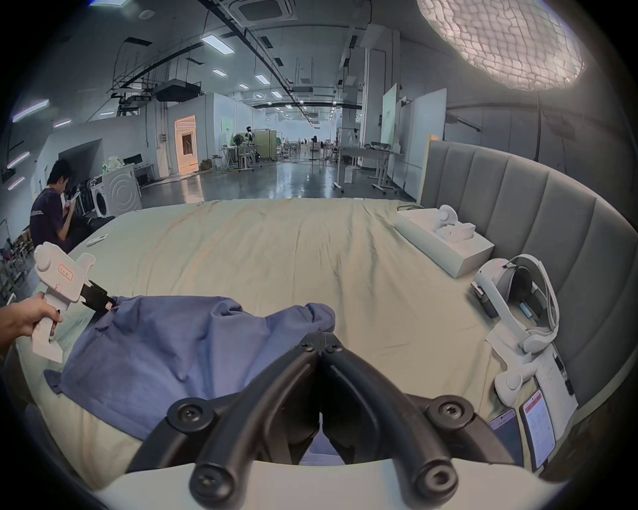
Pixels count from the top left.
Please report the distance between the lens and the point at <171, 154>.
5.145 m
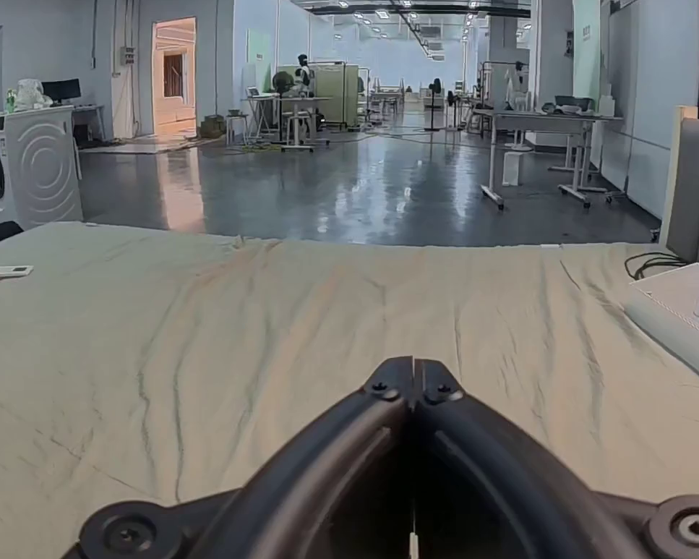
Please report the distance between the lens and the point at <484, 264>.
0.907 m
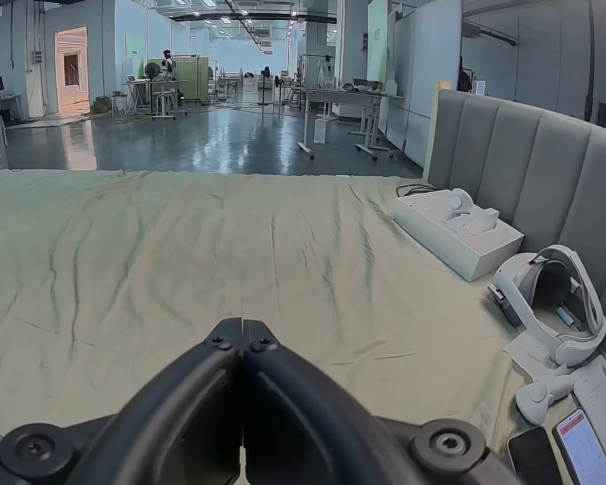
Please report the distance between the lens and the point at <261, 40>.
5.911 m
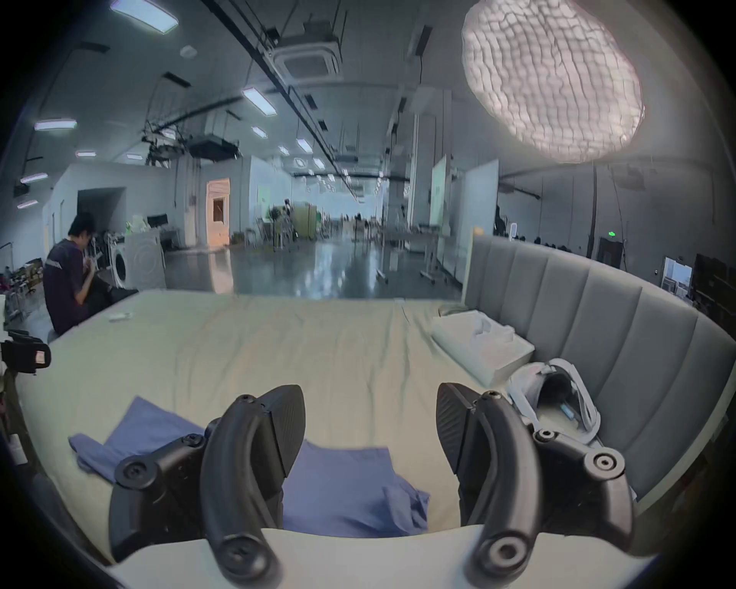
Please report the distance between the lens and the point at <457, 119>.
4.771 m
